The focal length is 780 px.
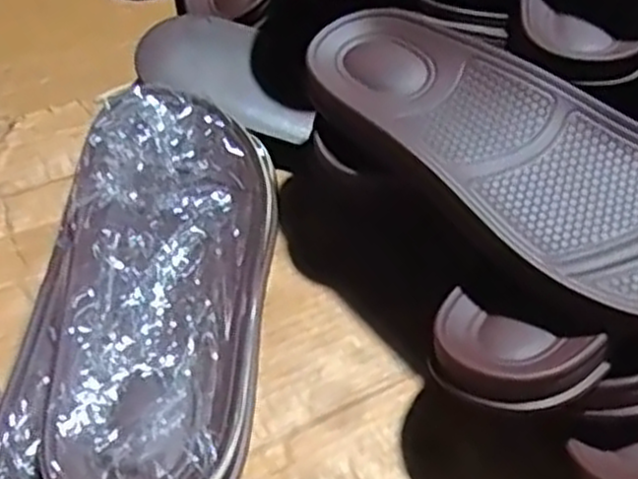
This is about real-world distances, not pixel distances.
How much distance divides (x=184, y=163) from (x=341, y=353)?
133 millimetres

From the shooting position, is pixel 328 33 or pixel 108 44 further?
pixel 108 44

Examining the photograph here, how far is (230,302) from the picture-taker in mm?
356

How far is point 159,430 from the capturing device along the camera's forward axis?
29.4 cm

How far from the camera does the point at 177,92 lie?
0.469 meters

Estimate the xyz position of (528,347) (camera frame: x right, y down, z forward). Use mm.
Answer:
(91, 47, 333)

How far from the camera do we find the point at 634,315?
322 mm

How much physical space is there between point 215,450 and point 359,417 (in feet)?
0.346

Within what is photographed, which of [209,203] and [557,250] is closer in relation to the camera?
[557,250]

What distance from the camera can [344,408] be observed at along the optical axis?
388mm

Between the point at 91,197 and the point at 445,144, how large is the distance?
0.582 feet

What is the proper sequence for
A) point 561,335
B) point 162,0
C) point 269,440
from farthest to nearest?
1. point 162,0
2. point 269,440
3. point 561,335

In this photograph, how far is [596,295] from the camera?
327mm

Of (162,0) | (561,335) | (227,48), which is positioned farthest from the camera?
(162,0)

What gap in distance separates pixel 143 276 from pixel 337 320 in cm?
11.3

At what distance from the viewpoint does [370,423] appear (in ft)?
1.258

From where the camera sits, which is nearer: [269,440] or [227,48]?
[269,440]

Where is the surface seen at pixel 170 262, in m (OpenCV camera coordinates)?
(-0.069, 0.011, 0.372)

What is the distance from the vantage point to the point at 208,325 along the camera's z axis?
34.3 cm

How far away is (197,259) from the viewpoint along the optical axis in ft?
1.236

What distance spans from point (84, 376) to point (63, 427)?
22 mm

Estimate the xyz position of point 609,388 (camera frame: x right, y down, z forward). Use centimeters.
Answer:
(12.4, 6.4, 32.3)
